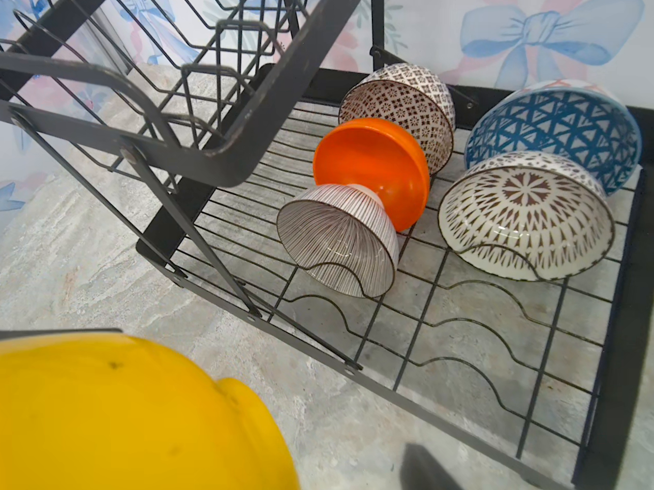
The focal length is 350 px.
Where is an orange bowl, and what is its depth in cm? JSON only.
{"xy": [369, 152], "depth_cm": 32.4}
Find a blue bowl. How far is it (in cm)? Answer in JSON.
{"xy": [565, 117], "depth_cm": 29.7}
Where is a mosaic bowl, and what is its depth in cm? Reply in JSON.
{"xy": [524, 217], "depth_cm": 30.2}
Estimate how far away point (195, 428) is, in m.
0.068
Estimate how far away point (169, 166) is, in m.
0.142
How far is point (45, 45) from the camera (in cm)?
23.4
